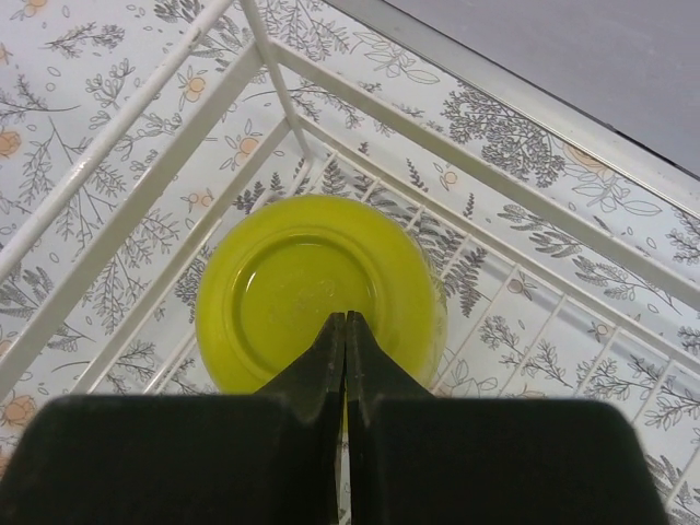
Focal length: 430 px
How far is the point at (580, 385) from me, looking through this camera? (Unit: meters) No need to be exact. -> The depth is 0.23 meters.
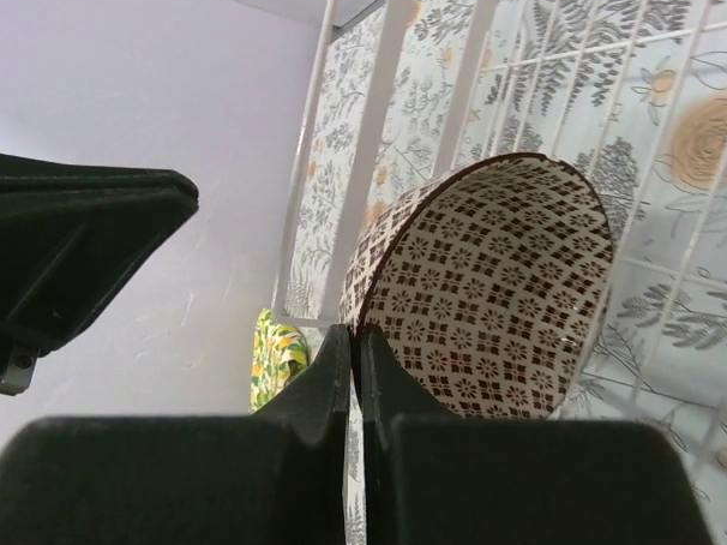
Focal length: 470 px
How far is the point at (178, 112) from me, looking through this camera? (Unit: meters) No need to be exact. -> The depth is 0.69 meters.
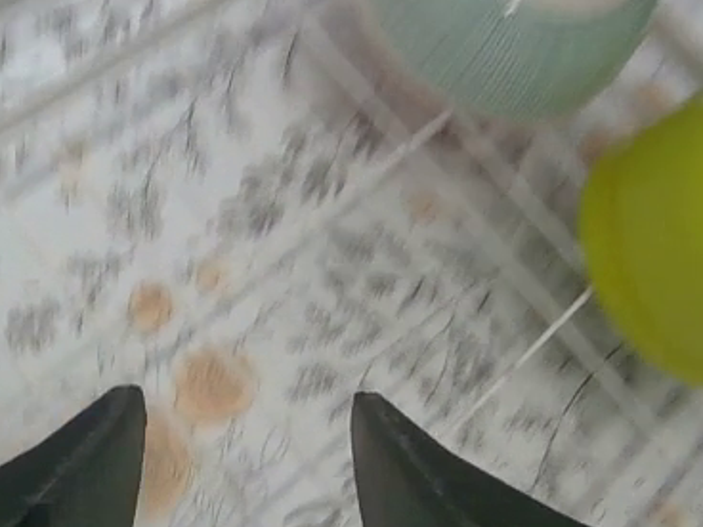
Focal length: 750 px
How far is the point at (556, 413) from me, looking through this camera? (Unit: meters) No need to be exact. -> The depth is 0.32 meters.
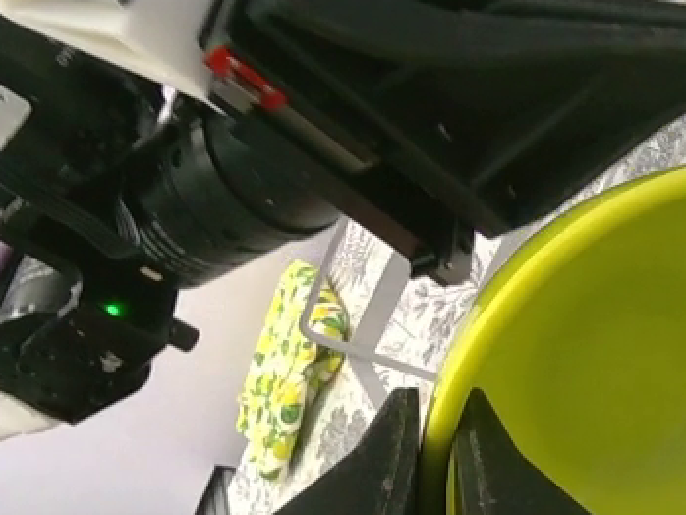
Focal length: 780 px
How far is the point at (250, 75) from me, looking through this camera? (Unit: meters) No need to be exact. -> The depth is 0.18 meters.
